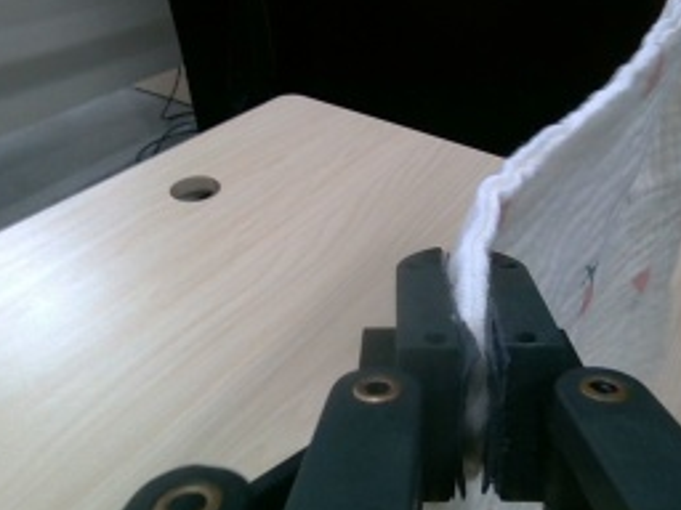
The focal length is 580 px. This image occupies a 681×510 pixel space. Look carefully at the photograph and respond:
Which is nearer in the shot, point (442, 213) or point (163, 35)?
point (442, 213)

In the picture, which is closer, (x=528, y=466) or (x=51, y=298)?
(x=528, y=466)

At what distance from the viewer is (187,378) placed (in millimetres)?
410

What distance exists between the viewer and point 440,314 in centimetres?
8.5

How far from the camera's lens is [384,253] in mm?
518

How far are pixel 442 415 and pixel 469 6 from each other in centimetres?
114.0

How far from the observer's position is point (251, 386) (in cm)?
40.3

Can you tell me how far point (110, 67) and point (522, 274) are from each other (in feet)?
6.160

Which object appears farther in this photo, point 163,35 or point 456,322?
point 163,35

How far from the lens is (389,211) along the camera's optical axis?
1.876ft

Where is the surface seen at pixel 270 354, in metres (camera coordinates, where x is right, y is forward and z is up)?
(-0.050, 0.426, -0.072)

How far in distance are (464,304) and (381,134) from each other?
2.056ft

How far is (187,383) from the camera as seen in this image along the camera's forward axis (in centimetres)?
40.6

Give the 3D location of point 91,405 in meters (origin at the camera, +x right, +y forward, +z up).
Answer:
(-0.161, 0.395, -0.099)

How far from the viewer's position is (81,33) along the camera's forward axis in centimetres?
164.0

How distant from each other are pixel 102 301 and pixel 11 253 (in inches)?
4.33

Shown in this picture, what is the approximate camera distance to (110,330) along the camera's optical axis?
44.8 centimetres
